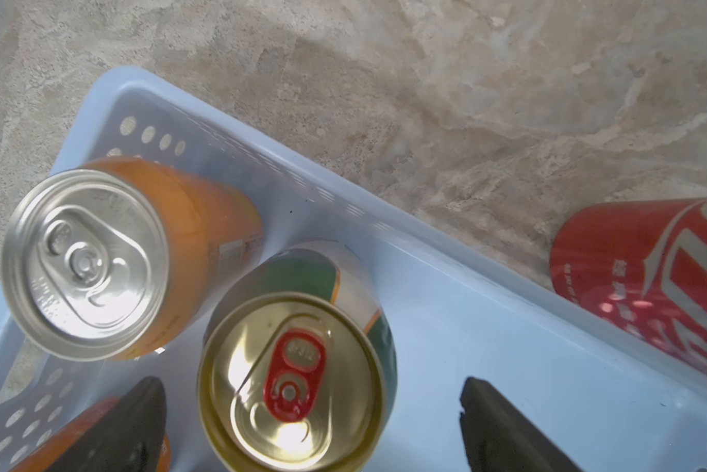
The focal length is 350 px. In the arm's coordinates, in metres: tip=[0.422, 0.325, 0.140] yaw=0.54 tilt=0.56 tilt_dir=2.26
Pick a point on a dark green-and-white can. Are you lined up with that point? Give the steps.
Dark green-and-white can: pixel (292, 382)
Where the gripper would land: (315, 386)
Gap right in the image ≈ -0.007 m
Gap up in the image ≈ 0.001 m
Image right, in the arm's axes = (cos(yaw), sin(yaw)) = (cos(0.54), sin(0.54)) = (0.858, 0.514)
Image up, in the arm's axes = (-sin(yaw), cos(yaw)) = (-0.514, 0.858)
Move = gap right * image right + gap up * image up = -0.007 * (0.858, 0.514) + 0.001 * (-0.514, 0.858) = (-0.007, -0.003) m
New position = tip + move = (0.422, 0.325) + (-0.007, -0.003) = (0.415, 0.322) m
Length of the move = sqrt((-0.007)^2 + (-0.003)^2) = 0.008 m
Lined up (within 0.02 m)? 0.008 < 0.02, so yes
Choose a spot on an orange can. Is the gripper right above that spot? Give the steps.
Orange can: pixel (89, 262)
Where the gripper would land: (315, 386)
Gap right in the image ≈ -0.071 m
Gap up in the image ≈ 0.032 m
Image right, in the arm's axes = (cos(yaw), sin(yaw)) = (cos(0.54), sin(0.54)) = (0.858, 0.514)
Image up, in the arm's axes = (-sin(yaw), cos(yaw)) = (-0.514, 0.858)
Move = gap right * image right + gap up * image up = -0.071 * (0.858, 0.514) + 0.032 * (-0.514, 0.858) = (-0.077, -0.009) m
New position = tip + move = (0.422, 0.325) + (-0.077, -0.009) = (0.345, 0.316) m
Length of the move = sqrt((-0.077)^2 + (-0.009)^2) = 0.078 m
Lined up (within 0.02 m)? 0.078 >= 0.02, so no
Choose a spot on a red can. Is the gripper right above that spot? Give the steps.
Red can: pixel (700, 297)
Where the gripper would land: (315, 386)
Gap right in the image ≈ 0.125 m
Gap up in the image ≈ 0.022 m
Image right, in the arm's axes = (cos(yaw), sin(yaw)) = (cos(0.54), sin(0.54)) = (0.858, 0.514)
Image up, in the arm's axes = (-sin(yaw), cos(yaw)) = (-0.514, 0.858)
Move = gap right * image right + gap up * image up = 0.125 * (0.858, 0.514) + 0.022 * (-0.514, 0.858) = (0.096, 0.083) m
New position = tip + move = (0.422, 0.325) + (0.096, 0.083) = (0.518, 0.408) m
Length of the move = sqrt(0.096^2 + 0.083^2) = 0.127 m
Lined up (within 0.02 m)? 0.127 >= 0.02, so no
